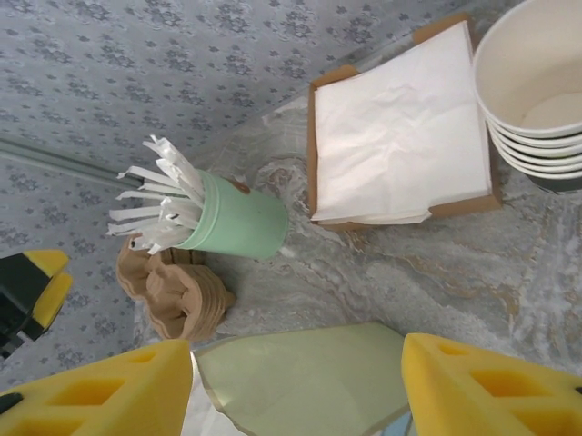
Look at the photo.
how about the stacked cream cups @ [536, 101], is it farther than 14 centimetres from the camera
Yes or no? yes
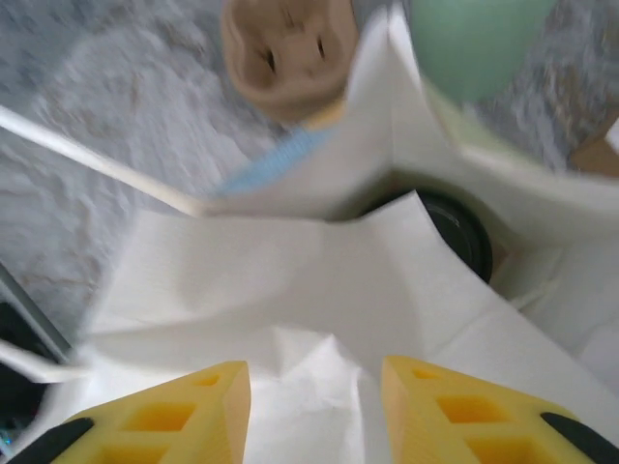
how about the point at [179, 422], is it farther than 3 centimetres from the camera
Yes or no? yes
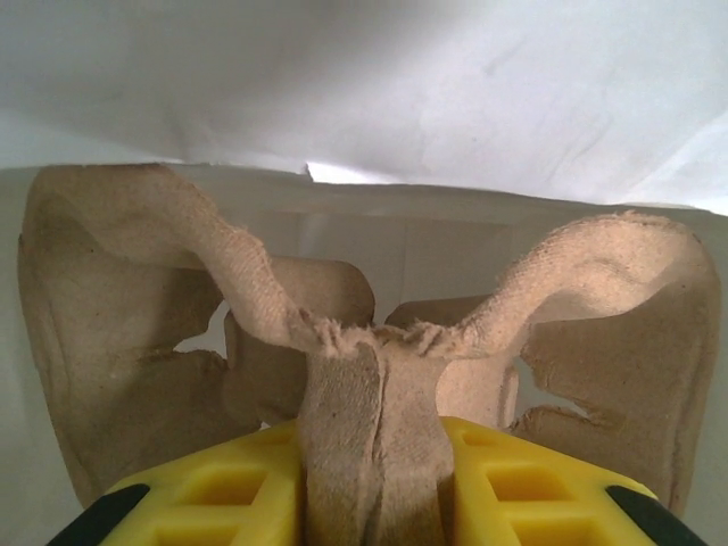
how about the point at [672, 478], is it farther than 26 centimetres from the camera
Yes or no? no
